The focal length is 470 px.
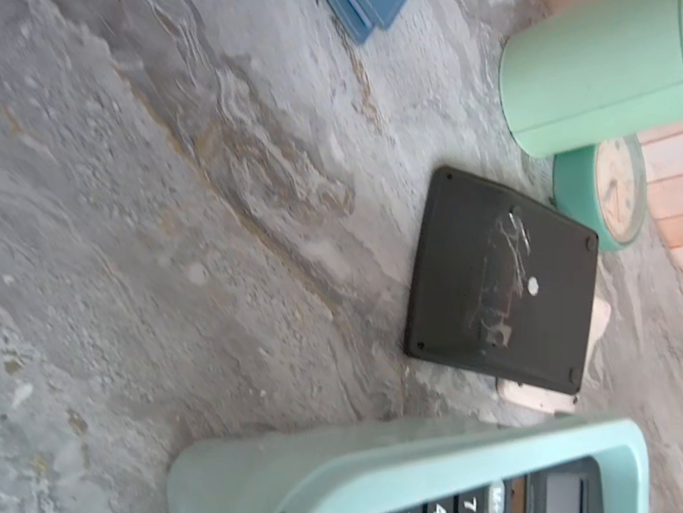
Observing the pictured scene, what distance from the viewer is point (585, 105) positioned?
0.35 m

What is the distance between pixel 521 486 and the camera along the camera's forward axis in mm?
208

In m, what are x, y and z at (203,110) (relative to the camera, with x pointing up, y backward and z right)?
(0.067, -0.248, -0.068)

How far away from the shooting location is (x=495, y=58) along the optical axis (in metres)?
0.40

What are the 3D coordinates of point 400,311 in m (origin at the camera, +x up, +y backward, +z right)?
(-0.037, -0.318, 0.041)

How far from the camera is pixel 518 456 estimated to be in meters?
0.15

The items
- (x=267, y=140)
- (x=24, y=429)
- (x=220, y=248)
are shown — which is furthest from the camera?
(x=267, y=140)

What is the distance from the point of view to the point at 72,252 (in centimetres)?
20.9

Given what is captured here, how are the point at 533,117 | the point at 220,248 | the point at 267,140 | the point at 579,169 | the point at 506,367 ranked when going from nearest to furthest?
the point at 220,248 < the point at 267,140 < the point at 506,367 < the point at 533,117 < the point at 579,169

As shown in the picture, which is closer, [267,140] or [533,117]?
[267,140]

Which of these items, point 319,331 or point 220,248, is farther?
point 319,331

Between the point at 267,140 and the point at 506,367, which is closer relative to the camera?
the point at 267,140

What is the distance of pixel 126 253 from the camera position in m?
0.22

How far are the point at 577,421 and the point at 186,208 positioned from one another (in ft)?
0.66

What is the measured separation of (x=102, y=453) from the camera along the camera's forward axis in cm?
20.9

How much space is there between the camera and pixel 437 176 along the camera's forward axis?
1.096ft

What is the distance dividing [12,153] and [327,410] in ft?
0.63

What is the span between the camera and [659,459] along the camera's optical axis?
57.3 cm

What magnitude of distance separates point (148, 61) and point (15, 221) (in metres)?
0.09

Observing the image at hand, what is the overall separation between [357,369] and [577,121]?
25.3 centimetres

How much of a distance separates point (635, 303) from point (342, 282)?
17.31 inches

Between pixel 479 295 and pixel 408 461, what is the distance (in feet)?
0.66

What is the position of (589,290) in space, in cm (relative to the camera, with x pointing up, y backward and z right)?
(-2.7, -37.5, 20.6)
